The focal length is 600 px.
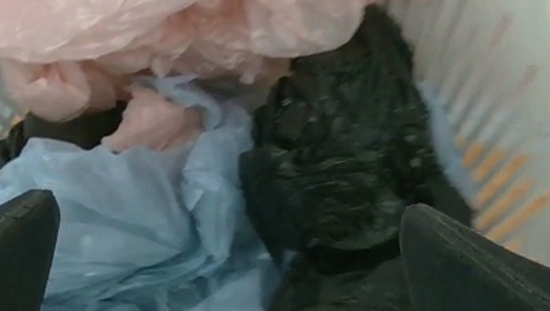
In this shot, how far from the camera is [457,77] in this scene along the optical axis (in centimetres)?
29.1

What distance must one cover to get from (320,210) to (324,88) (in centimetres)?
5.8

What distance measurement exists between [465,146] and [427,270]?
177mm

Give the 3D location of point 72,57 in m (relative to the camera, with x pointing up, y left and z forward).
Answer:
(0.046, 0.094, 0.272)

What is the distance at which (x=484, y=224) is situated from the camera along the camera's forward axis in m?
0.29

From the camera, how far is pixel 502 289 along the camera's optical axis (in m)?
0.10

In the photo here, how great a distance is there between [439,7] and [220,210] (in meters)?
0.14

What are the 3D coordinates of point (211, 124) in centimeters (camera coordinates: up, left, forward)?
(1.6, 3.4, 31.3)

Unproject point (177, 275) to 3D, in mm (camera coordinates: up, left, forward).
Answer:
(-59, 49, 296)

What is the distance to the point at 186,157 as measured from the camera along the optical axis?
0.960ft

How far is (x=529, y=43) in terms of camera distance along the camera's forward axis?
23.3 centimetres

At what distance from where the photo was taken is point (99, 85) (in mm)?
322

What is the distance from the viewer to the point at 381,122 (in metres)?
0.28

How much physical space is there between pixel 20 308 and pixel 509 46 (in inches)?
8.16

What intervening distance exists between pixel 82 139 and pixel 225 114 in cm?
8.0

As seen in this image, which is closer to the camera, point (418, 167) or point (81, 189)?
point (81, 189)

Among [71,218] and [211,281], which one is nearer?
[71,218]

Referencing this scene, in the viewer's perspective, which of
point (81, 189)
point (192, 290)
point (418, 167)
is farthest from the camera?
point (192, 290)

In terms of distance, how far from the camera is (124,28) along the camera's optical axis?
0.879 ft

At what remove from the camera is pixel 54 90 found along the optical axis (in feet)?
1.02

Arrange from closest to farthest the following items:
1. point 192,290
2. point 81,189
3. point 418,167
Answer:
point 81,189 → point 418,167 → point 192,290

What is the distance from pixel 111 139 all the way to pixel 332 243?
117 millimetres

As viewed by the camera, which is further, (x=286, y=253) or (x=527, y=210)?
(x=286, y=253)
